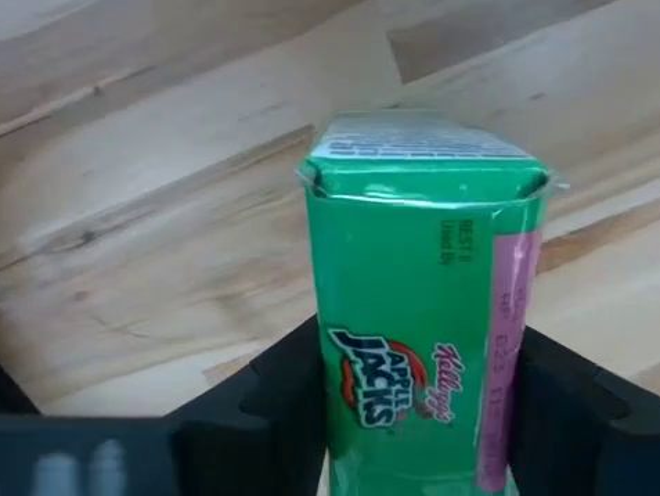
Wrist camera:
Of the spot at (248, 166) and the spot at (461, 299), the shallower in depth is the spot at (461, 299).
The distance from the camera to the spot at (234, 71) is 17.8 centimeters.
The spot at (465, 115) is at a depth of 18.1 centimeters.
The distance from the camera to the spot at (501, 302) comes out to 6.9 centimeters.
